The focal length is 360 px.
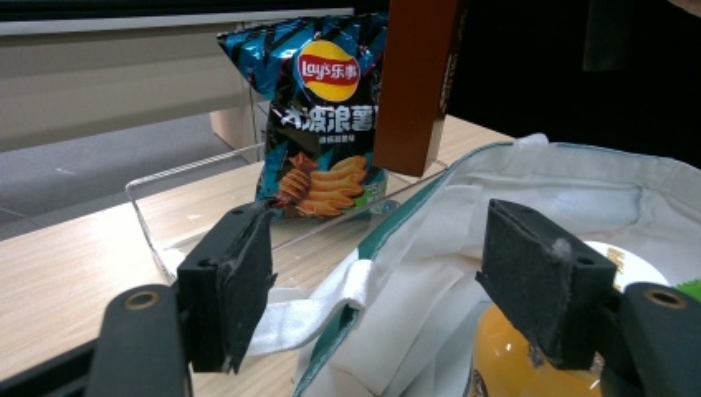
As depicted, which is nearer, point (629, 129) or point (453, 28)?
point (453, 28)

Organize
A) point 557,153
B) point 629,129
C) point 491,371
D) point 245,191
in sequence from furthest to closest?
point 629,129
point 245,191
point 557,153
point 491,371

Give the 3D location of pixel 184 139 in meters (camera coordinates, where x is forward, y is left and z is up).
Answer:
(2.037, 0.939, 0.328)

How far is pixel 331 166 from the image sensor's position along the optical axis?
0.33m

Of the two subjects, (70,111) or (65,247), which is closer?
(65,247)

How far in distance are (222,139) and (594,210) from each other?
80.28 inches

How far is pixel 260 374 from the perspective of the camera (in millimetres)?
247

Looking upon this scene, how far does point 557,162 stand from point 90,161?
6.951 ft

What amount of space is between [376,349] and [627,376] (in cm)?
20.2

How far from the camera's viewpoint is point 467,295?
29.3 cm

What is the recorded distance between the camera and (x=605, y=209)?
257 mm

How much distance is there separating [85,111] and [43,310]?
125.5 centimetres

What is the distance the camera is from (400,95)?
0.29m

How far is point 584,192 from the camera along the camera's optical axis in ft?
0.84

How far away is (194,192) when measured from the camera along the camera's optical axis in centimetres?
43.4

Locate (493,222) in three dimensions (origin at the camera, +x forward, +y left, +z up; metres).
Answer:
(0.096, -0.039, -0.007)

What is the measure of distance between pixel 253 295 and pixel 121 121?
1.54 meters

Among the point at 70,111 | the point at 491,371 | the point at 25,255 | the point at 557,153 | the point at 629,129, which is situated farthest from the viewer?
the point at 70,111

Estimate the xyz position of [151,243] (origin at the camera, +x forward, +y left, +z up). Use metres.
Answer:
(0.338, 0.187, -0.044)

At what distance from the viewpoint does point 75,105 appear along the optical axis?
1.23m

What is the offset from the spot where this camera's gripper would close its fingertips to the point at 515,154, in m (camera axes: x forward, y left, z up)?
(0.127, -0.100, 0.035)

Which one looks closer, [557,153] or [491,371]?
[491,371]

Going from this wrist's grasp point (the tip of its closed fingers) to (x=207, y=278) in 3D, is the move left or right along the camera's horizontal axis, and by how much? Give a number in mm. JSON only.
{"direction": "left", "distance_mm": 37}

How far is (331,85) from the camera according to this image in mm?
311

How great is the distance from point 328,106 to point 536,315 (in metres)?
0.26

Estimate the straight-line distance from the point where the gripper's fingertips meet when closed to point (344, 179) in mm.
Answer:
228

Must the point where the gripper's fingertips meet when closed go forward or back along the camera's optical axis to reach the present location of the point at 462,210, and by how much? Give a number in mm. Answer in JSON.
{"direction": "forward", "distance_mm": 149}
